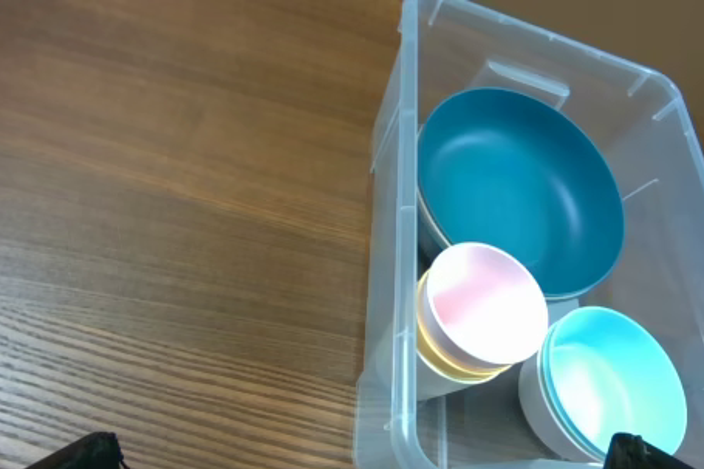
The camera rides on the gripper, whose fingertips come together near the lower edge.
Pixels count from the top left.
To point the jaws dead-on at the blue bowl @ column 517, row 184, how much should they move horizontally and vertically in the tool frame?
The sideways and vertical offset from the gripper's axis to the blue bowl @ column 517, row 184 is 14.4 centimetres to the right and 5.9 centimetres down.
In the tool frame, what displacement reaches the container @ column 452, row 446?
In gripper coordinates, the offset from the fingertips to the container @ column 452, row 446 is 6.4 centimetres to the right, 20.6 centimetres down and 21.3 centimetres forward.
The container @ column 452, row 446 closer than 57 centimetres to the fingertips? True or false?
true
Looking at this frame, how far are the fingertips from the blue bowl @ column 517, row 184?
Distance from the claw tips to the blue bowl @ column 517, row 184 is estimated at 43.3 centimetres.
